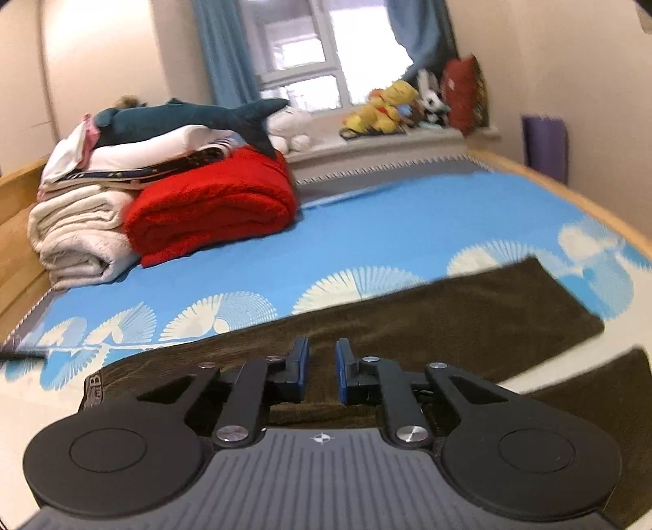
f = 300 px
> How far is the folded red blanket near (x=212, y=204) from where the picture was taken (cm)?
84.3 cm from the camera.
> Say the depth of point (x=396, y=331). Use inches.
The depth is 18.1 in.
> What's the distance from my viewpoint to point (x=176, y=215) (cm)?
85.2 cm.
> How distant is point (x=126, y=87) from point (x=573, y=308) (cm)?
I'd say 188.4 cm.
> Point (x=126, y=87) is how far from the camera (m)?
I'd estimate 1.075 m.
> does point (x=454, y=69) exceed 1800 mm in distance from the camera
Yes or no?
no
